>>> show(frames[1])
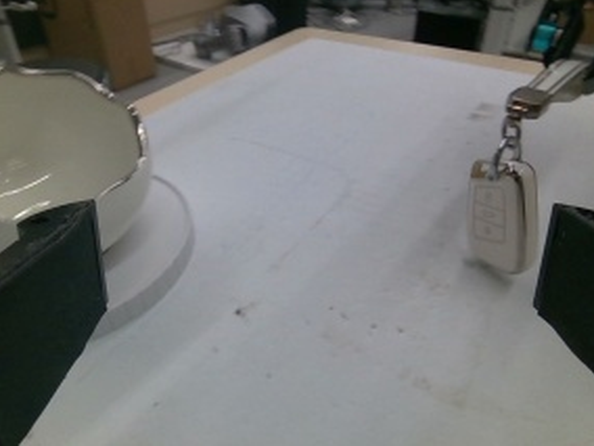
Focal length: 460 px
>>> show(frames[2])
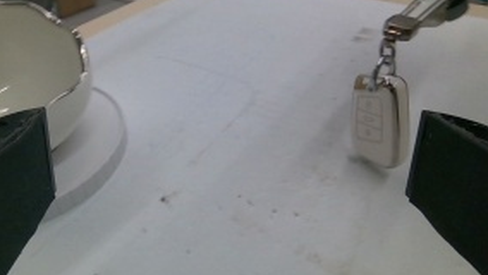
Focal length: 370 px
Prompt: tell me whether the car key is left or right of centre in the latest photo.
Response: right

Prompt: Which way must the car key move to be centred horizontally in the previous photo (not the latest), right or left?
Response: left

